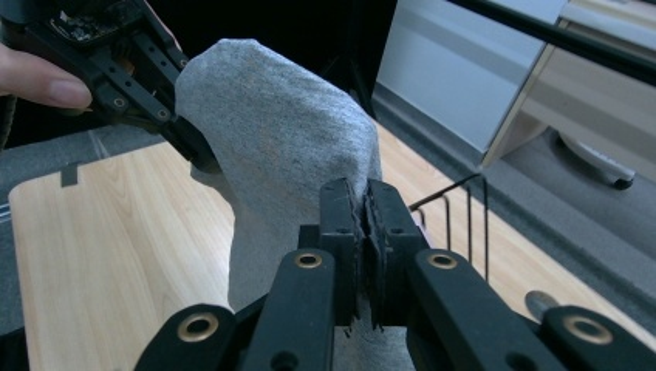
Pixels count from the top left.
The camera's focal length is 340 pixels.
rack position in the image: (x=466, y=224)
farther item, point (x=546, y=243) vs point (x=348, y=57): Point (x=348, y=57)
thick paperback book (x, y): Not in view
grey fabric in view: Yes
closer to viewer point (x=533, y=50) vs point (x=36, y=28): Point (x=36, y=28)
